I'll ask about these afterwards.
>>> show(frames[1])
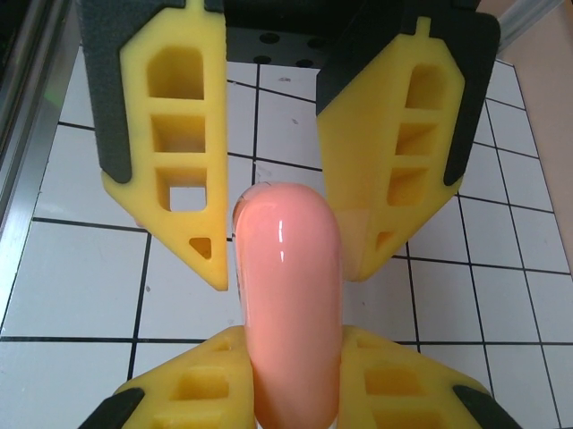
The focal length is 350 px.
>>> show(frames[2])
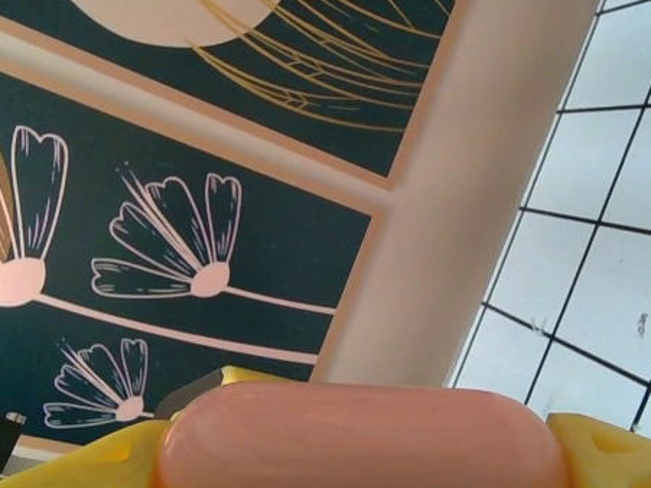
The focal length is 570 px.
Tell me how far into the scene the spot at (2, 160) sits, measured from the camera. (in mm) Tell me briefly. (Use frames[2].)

The spot at (2, 160) sits about 495 millimeters away.

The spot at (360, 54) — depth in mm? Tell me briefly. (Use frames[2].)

About 568 millimeters from the camera.

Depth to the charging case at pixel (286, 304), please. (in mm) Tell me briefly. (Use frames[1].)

Depth: 68 millimeters.

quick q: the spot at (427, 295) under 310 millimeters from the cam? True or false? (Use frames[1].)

false

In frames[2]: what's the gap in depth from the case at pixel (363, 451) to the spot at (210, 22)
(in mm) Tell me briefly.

452 millimeters, approximately.

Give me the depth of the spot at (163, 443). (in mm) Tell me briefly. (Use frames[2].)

80 millimeters, roughly.

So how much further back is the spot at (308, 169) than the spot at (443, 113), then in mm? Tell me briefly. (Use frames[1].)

That's about 344 millimeters.

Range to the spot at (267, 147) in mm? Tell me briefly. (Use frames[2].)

Maybe 558 millimeters.

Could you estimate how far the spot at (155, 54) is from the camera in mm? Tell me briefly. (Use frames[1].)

Approximately 67 millimeters.

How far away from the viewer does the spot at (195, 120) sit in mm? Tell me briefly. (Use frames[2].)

Maybe 535 millimeters.

